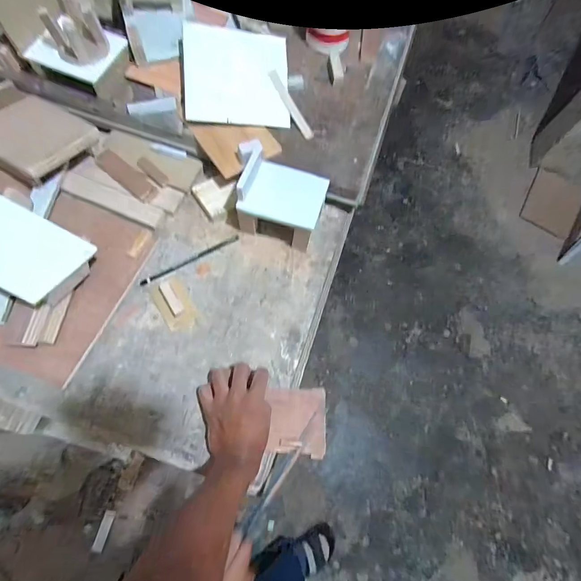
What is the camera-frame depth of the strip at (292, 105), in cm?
57.3
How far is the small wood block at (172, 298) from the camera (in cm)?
49.8
